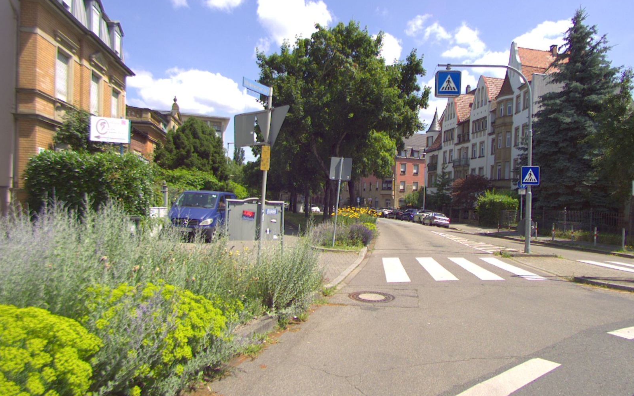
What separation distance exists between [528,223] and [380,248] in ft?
62.4

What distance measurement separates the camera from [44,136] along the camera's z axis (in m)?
14.1

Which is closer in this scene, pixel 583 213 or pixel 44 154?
pixel 44 154

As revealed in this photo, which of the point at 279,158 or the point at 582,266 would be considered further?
the point at 279,158

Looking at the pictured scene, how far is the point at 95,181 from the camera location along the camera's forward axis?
12255mm

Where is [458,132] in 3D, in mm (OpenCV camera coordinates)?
(20760, -9205, 57369)

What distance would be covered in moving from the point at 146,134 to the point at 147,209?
42.0 feet

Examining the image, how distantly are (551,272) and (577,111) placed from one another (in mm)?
20046

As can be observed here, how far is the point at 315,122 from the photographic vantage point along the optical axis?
2167cm

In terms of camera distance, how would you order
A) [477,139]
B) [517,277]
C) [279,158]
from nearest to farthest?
1. [517,277]
2. [279,158]
3. [477,139]

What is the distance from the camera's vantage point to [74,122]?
14129 millimetres

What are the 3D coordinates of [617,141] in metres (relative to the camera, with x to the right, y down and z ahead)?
(14.52, -2.59, 18.78)

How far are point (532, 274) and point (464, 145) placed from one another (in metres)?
50.8

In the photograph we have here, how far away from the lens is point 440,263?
1022cm

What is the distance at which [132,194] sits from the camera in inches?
493

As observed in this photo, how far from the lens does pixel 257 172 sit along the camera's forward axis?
55.3 meters

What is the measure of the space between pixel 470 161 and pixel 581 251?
1726 inches

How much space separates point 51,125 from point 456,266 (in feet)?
47.8

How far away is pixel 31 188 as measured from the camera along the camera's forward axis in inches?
503

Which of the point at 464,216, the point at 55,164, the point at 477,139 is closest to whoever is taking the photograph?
the point at 55,164

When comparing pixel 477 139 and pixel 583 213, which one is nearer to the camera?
pixel 583 213

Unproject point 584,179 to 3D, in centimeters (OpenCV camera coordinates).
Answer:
(1669, -109, 2434)

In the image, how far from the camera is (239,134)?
290 inches
